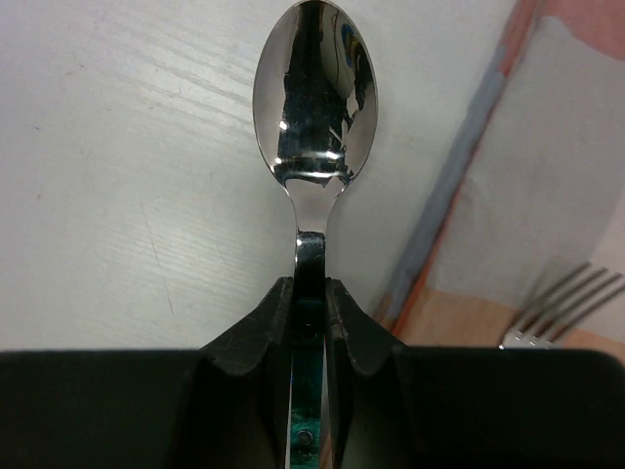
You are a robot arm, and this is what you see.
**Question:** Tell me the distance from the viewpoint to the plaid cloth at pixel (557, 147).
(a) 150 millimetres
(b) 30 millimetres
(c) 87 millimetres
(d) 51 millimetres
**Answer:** a

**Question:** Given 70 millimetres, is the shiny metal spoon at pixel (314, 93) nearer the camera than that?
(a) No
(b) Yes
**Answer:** a

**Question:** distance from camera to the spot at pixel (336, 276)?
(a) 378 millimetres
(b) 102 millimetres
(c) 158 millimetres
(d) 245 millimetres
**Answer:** c

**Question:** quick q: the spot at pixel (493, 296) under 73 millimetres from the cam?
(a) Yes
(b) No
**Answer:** b

